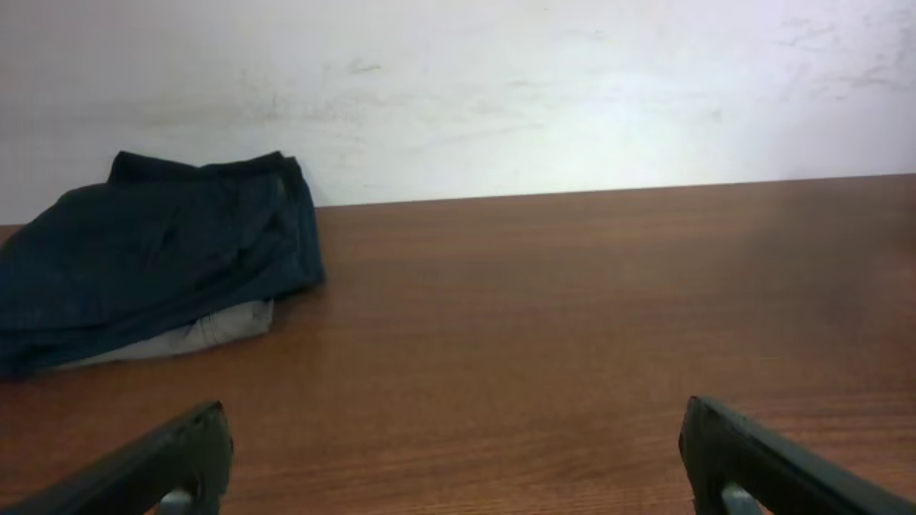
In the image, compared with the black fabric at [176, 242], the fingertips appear lower.
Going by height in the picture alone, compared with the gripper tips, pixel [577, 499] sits lower.
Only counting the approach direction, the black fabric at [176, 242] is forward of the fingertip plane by 32.7 cm.
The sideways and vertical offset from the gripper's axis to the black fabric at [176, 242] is 26.9 cm to the left and 10.6 cm down.
